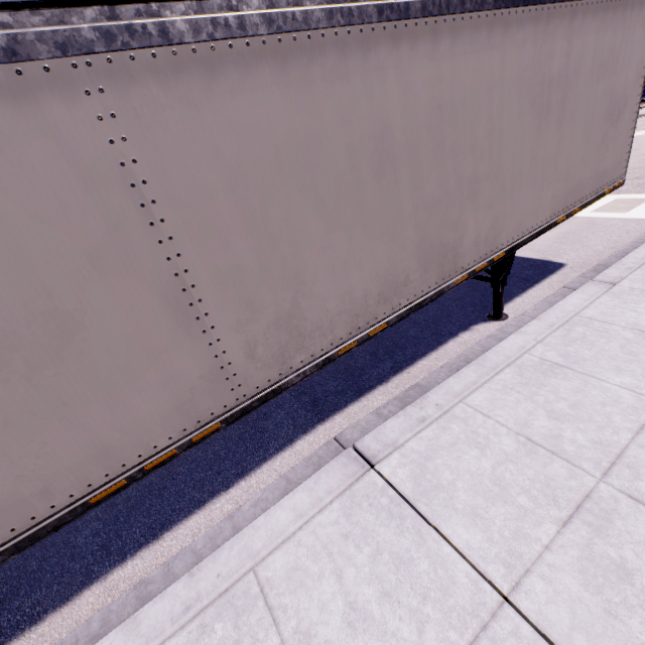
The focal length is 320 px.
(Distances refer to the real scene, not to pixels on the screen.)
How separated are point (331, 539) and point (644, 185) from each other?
15.2 m

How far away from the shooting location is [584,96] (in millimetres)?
4352

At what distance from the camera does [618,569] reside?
2.03m

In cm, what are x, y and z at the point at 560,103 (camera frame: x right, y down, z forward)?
(304, -280, 412)

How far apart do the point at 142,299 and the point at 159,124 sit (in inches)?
43.6

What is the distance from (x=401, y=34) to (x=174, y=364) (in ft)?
10.6

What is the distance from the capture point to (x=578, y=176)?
16.2 feet

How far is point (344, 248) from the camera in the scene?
2982 mm

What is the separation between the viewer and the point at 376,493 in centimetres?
278

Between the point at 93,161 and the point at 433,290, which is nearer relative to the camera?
the point at 93,161

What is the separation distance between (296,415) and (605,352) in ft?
12.4

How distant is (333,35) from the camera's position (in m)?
2.36

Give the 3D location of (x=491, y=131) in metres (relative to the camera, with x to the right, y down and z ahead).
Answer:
(1.87, -2.12, 3.58)

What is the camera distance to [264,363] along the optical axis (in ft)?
9.48

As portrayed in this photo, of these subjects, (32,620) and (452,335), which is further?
(452,335)

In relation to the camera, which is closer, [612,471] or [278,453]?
[612,471]

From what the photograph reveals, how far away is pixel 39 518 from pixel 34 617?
59.4 inches

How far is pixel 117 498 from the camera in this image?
378cm

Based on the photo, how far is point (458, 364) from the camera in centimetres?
438

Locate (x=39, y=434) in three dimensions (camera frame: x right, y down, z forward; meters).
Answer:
(-1.86, 0.74, 2.12)

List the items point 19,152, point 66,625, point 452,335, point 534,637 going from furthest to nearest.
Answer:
point 452,335, point 66,625, point 534,637, point 19,152

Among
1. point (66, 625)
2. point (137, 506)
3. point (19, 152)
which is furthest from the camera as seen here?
point (137, 506)

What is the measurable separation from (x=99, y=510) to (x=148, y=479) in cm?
56
